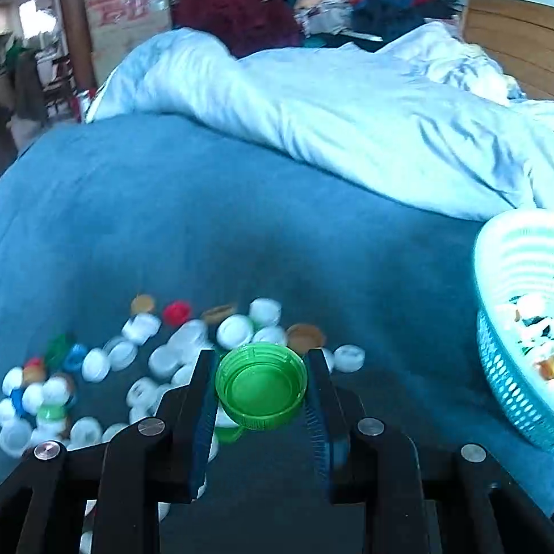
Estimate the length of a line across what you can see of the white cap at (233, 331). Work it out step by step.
Real size ≈ 3.6 cm
Opposite edges: (217, 339), (251, 323)
Apparent size = √((251 - 217)² + (339 - 323)²) = 38 px
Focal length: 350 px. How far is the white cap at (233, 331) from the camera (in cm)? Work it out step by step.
Depth = focal length × real size / apparent size = 350 × 3.6 / 38 = 33.2 cm
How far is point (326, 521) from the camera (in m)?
0.22
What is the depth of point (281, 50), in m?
1.11
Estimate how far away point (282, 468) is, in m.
0.26
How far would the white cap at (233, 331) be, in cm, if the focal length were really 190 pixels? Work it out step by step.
Depth = focal length × real size / apparent size = 190 × 3.6 / 38 = 18.0 cm
